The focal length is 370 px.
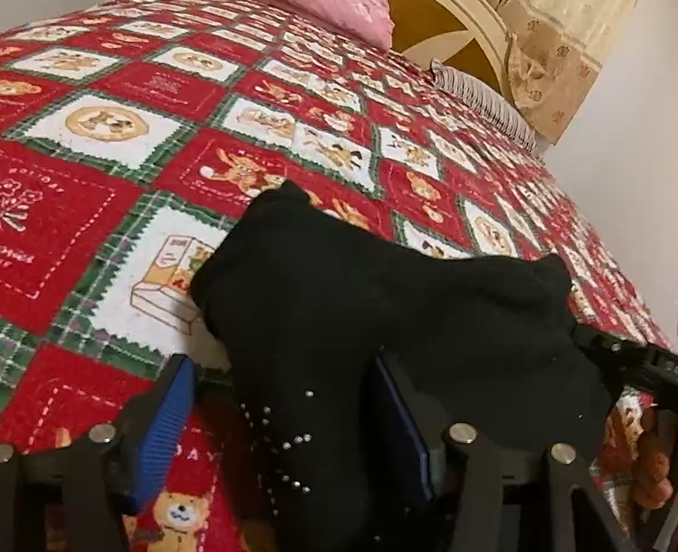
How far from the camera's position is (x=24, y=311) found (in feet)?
0.30

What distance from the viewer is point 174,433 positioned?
0.08m

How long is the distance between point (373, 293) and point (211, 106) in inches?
8.87

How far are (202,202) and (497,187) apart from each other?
1.519ft

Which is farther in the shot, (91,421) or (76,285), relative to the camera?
(76,285)

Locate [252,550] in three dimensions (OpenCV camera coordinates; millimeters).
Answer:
(-22, 84, 86)

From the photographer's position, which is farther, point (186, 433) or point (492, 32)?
point (492, 32)

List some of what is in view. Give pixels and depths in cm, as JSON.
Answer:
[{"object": "black pants", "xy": [386, 314], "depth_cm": 12.4}, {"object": "teddy-bear quilt", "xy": [11, 231], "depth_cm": 10.2}]

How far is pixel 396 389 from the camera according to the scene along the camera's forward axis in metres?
0.09

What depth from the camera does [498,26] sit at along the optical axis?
4.571ft

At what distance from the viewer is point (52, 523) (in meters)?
0.06

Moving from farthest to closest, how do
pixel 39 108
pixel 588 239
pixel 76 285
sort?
pixel 588 239 → pixel 39 108 → pixel 76 285

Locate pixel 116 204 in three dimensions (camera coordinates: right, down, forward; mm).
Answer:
(-101, -33, 143)

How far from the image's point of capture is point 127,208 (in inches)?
5.74

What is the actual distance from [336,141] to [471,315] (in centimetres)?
22.3

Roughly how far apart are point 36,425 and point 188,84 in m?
0.29

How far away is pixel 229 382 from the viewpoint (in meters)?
0.12

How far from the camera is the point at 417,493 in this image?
68 millimetres
